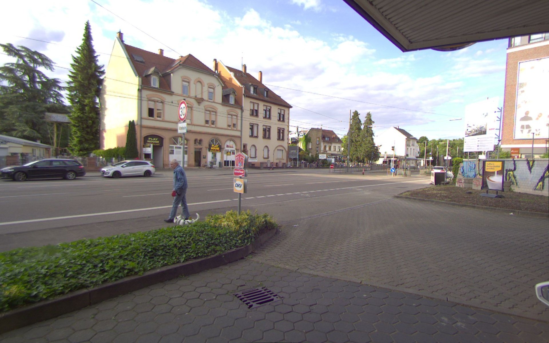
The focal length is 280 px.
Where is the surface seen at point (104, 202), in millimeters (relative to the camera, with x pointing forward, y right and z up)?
(10324, -6303, -1033)

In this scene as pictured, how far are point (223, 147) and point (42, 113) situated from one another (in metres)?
45.7

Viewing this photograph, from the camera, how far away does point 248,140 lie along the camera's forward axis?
46.1 metres

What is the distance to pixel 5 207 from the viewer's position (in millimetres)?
8881

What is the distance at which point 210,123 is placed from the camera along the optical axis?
4021 cm

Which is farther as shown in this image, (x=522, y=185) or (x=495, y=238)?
(x=522, y=185)

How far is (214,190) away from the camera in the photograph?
14624mm

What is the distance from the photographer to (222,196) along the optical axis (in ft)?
42.2

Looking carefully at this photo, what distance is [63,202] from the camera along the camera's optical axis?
10.1 m

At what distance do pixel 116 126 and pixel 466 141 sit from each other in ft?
123

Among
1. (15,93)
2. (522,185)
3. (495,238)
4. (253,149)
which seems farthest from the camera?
(15,93)

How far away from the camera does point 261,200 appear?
12.3 meters

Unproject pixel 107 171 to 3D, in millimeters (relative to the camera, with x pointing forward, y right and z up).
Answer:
(23530, -14146, 201)

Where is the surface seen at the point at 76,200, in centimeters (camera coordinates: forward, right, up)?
(1054, -749, -98)

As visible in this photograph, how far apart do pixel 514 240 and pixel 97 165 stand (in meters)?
30.5

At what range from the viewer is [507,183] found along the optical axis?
1645 cm

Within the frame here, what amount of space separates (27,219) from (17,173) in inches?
619

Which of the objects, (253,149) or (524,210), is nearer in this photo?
(524,210)

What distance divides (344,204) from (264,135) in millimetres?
38374

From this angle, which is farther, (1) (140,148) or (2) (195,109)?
(2) (195,109)

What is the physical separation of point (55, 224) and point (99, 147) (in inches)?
1454

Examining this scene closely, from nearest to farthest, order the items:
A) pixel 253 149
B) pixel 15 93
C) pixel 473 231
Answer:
pixel 473 231 < pixel 253 149 < pixel 15 93

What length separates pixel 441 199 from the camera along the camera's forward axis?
11171 mm
